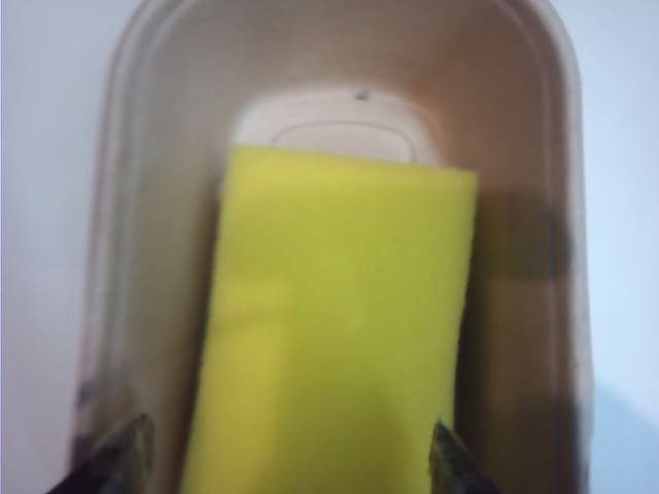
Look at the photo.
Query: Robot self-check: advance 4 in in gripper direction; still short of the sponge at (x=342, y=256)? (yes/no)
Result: no
